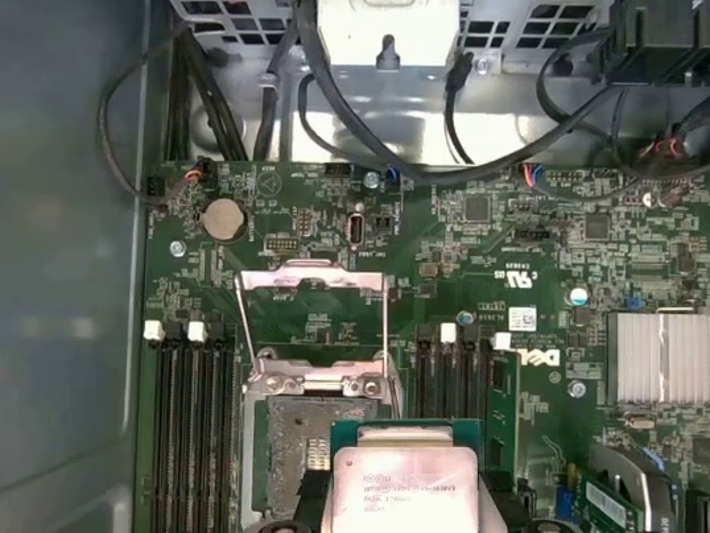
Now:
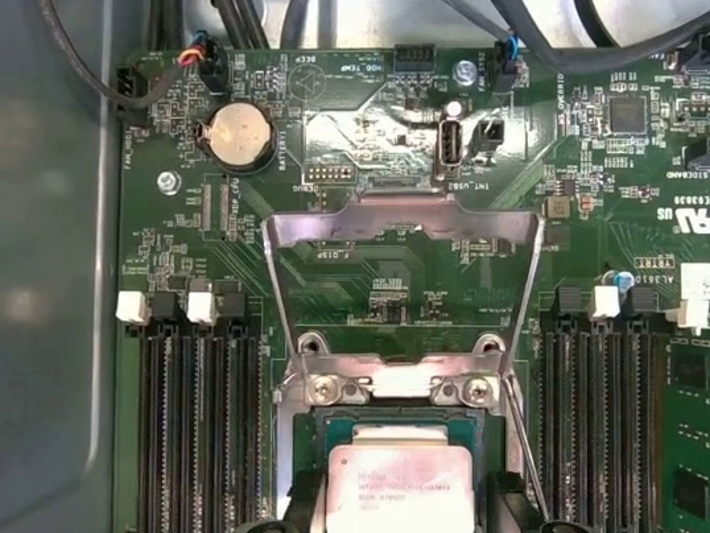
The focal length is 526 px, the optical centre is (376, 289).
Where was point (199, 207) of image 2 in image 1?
[197, 264]
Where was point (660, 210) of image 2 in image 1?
[496, 272]
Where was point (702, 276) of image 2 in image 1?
[522, 316]
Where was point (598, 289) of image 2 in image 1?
[443, 325]
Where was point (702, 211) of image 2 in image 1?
[524, 273]
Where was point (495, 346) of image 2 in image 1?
[382, 358]
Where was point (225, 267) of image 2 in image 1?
[213, 304]
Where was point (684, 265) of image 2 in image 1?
[511, 308]
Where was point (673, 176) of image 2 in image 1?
[506, 249]
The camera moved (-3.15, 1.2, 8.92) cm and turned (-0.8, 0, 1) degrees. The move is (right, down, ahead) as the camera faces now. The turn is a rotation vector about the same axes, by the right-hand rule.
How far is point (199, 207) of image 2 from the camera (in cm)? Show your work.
Match in image 1: (197, 264)
Lens distortion: small
With the camera's turn undone = (197, 264) rotated by (0.8, 0, -1) degrees = (196, 260)
Disparity in y = 260 - 207 = 53 px
Pixels from centre = 260 - 289 = -29 px
Depth = (focal length * move down - pixels from centre * move ahead) / disparity = (526 * 1.2 - (-29) * 8.92) / 53 = (631.2 - (-258.68)) / 53 = 889.88 / 53 = 16.8 cm
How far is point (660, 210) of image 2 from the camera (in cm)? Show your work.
Match in image 1: (496, 272)
Lens distortion: small
With the camera's turn undone = (496, 272) rotated by (0.8, 0, -1) degrees = (496, 263)
Disparity in x = 496 - 660 = -164 px
Pixels from centre = 496 - 376 = 120 px
Depth = (focal length * move right - pixels from centre * move ahead) / disparity = (526 * (-3.15) - 120 * 8.92) / (-164) = (-1656.9 - 1070.4) / (-164) = -2727.3 / (-164) = 16.6 cm
